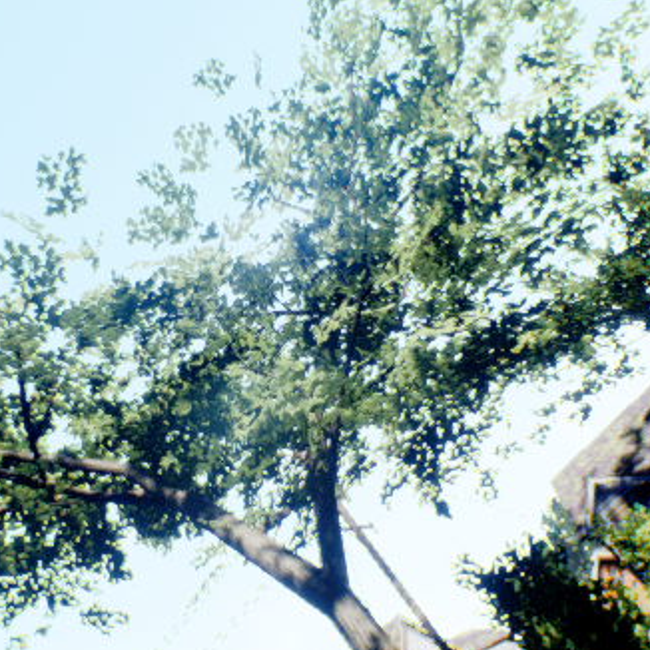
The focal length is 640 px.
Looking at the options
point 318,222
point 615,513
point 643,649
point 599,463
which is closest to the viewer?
point 318,222

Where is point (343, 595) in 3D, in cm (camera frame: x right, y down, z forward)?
(17, 304, 721)

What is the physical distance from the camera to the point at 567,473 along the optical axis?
4503 cm

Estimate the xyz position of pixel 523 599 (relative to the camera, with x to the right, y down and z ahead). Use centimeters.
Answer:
(407, 579, 1393)

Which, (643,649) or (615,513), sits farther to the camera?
(615,513)

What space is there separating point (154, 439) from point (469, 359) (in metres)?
5.50

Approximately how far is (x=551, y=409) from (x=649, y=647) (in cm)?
1693

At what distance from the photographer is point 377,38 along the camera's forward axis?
10.9 metres

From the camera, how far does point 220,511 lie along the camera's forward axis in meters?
8.74

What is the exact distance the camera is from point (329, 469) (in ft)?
25.3

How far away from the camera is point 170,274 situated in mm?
8846

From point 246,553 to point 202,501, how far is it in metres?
1.19

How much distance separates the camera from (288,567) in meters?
7.69

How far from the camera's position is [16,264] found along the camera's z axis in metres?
7.24

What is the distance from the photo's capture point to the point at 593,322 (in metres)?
33.7

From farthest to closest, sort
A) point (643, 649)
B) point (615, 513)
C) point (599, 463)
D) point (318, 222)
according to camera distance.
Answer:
1. point (599, 463)
2. point (615, 513)
3. point (643, 649)
4. point (318, 222)

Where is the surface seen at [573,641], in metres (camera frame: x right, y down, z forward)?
(4.68, 6.11, 12.85)

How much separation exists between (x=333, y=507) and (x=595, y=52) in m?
7.11

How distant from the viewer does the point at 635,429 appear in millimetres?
42153

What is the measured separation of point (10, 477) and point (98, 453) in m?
3.44

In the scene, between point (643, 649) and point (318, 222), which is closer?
point (318, 222)

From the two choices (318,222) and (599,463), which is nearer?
(318,222)

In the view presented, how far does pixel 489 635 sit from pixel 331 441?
55.7 meters
